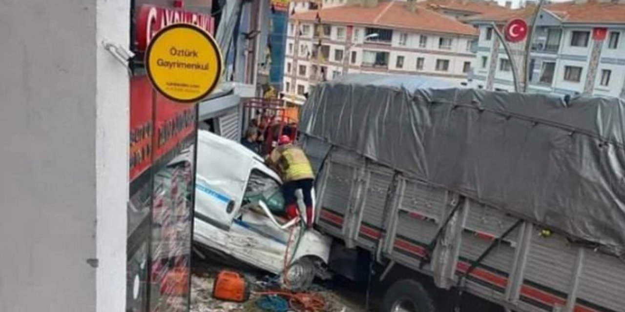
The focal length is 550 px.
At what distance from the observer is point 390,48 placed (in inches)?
1837

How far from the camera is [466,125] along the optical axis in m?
6.54

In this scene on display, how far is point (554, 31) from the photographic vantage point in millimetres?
31578

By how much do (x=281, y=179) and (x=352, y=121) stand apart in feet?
4.59

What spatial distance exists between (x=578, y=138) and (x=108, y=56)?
16.4ft

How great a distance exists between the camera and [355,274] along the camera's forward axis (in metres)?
8.11

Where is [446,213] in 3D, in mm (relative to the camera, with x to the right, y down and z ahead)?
(1601, 694, 6566)

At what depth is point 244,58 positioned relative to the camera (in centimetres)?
1511

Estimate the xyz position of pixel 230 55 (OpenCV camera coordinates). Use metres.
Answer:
(-1.95, -2.39, 13.07)

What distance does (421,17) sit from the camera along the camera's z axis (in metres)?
47.9

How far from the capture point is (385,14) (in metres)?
46.5

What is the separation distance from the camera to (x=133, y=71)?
2312 mm

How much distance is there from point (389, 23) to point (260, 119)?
33.7 meters

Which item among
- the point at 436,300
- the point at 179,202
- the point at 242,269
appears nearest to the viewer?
the point at 179,202

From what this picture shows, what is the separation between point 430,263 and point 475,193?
1.09 meters

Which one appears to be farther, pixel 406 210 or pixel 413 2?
pixel 413 2

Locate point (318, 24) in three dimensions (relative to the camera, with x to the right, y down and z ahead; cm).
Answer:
(43, -921, 3819)

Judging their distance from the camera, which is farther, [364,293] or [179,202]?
[364,293]

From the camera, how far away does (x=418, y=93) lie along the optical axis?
7168mm

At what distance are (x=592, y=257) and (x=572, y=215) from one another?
0.44 metres

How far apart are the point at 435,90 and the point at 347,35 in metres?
41.6

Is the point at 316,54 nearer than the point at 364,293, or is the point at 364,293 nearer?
the point at 364,293

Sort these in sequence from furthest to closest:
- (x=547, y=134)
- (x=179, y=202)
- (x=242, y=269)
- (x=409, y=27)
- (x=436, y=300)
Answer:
1. (x=409, y=27)
2. (x=242, y=269)
3. (x=436, y=300)
4. (x=547, y=134)
5. (x=179, y=202)
